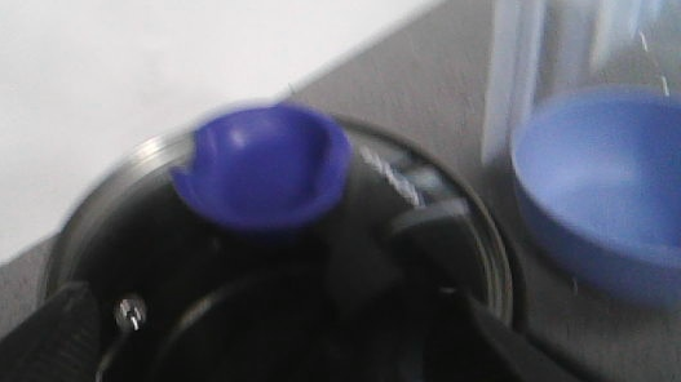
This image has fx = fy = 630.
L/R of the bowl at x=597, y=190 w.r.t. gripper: Right
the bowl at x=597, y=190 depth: 16.9 inches
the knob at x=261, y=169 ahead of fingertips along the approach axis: 4.1 inches
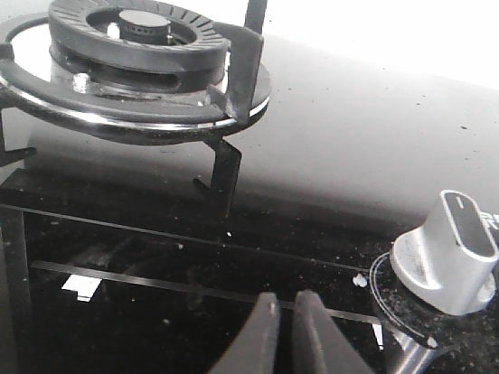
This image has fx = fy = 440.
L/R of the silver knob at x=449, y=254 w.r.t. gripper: Right
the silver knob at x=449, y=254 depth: 6.5 inches
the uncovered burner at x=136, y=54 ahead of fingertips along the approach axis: 6.9 inches
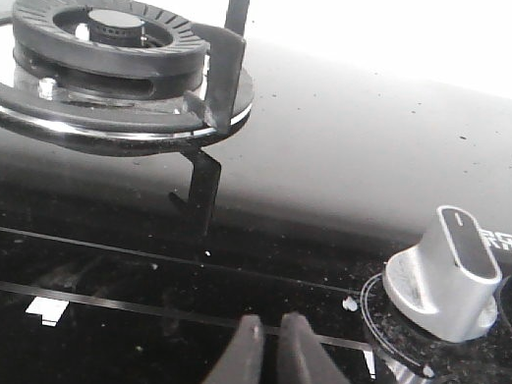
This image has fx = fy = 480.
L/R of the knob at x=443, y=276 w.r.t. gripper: Right
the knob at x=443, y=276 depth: 6.6 inches
